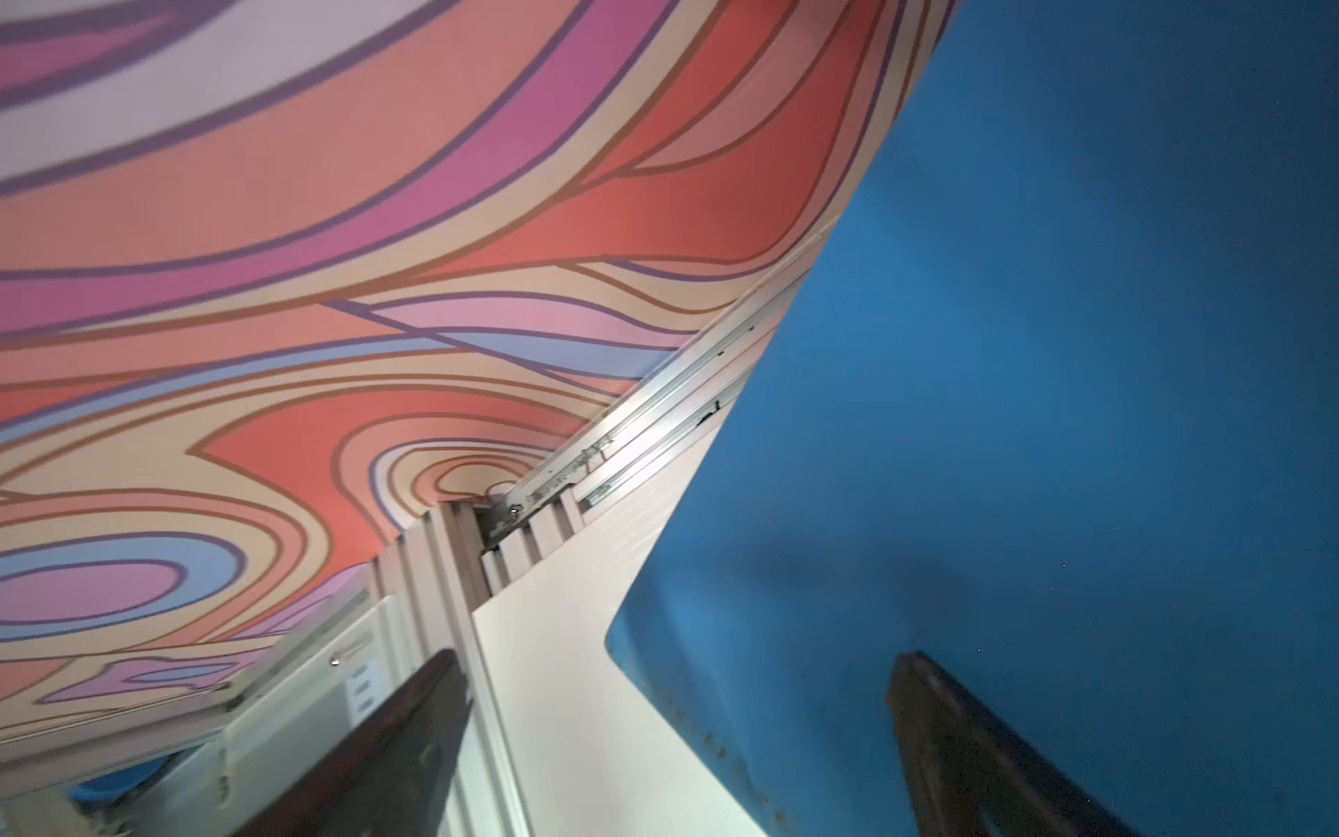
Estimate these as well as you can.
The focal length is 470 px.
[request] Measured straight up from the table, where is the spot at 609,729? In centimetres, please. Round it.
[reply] Measured up from the table, the spot at 609,729 is at 0 centimeters.
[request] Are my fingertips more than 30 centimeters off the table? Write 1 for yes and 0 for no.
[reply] 0.
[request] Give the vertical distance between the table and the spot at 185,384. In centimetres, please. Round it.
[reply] Measured up from the table, the spot at 185,384 is at 16 centimeters.
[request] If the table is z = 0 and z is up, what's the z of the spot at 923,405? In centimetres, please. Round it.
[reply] Measured up from the table, the spot at 923,405 is at 11 centimeters.
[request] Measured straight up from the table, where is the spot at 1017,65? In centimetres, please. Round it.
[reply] Measured up from the table, the spot at 1017,65 is at 12 centimeters.
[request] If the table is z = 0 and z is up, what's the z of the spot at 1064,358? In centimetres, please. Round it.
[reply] The spot at 1064,358 is 11 centimeters above the table.
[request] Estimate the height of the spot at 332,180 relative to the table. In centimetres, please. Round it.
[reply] Measured up from the table, the spot at 332,180 is at 17 centimeters.
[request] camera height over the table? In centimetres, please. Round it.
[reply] The camera is 24 centimeters above the table.
